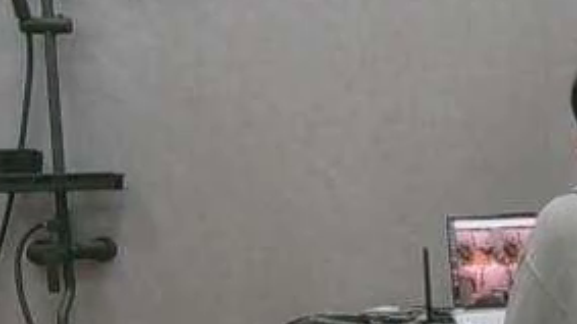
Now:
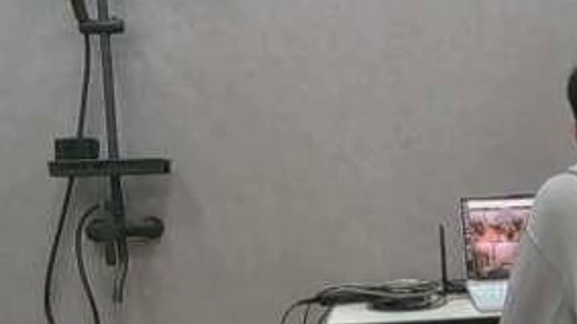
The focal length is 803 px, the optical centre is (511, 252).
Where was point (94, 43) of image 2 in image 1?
[38, 44]
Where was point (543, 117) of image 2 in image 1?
[536, 128]
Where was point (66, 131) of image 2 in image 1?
[5, 141]
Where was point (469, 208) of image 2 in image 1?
[456, 229]
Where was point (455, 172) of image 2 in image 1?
[441, 189]
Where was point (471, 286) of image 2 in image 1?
[459, 316]
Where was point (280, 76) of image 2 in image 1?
[247, 82]
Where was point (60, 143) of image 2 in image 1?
out of view
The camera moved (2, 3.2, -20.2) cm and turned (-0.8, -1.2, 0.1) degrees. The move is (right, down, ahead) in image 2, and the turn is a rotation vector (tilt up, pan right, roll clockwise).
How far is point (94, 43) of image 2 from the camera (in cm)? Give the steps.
Same point in image 1: (38, 44)
Lens distortion: too large to triangulate
Depth ≈ 210.1 cm
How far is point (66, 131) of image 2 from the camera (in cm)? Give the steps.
Same point in image 1: (5, 141)
Lens distortion: too large to triangulate
Depth ≈ 211.8 cm
